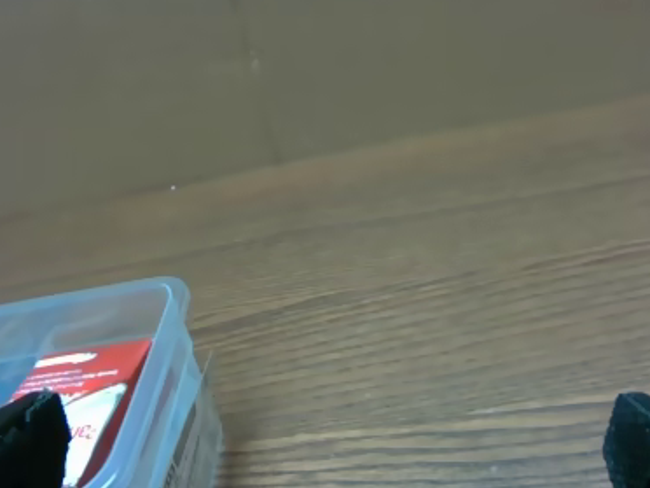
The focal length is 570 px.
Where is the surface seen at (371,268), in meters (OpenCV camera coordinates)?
(0.035, 0.018, 0.432)

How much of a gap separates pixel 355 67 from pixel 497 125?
0.160 meters

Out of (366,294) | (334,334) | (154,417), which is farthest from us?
(366,294)

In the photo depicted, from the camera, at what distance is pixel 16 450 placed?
0.083 meters

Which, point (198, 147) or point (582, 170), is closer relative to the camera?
point (582, 170)

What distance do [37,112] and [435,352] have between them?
50.6 cm

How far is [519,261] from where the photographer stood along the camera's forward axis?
398mm

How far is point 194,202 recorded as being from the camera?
601 millimetres

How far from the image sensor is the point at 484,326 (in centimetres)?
35.4

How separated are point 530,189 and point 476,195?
4.4 centimetres

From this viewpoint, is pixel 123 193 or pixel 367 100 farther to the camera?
pixel 123 193

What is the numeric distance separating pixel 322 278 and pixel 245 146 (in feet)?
0.803

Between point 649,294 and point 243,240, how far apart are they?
0.321 meters

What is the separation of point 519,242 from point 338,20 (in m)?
0.283

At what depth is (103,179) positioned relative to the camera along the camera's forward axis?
651 mm

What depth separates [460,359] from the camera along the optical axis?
337 mm

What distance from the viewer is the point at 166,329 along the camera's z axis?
0.274 metres

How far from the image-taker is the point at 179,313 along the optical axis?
11.42 inches

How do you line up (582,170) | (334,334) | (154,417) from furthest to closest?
(582,170)
(334,334)
(154,417)

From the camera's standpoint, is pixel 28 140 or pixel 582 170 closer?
pixel 582 170

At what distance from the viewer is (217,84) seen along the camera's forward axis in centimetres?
58.4

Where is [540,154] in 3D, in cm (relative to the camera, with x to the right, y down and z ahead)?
(19.9, -8.2, 51.7)

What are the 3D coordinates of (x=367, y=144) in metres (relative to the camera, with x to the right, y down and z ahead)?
(0.047, -0.109, 0.615)
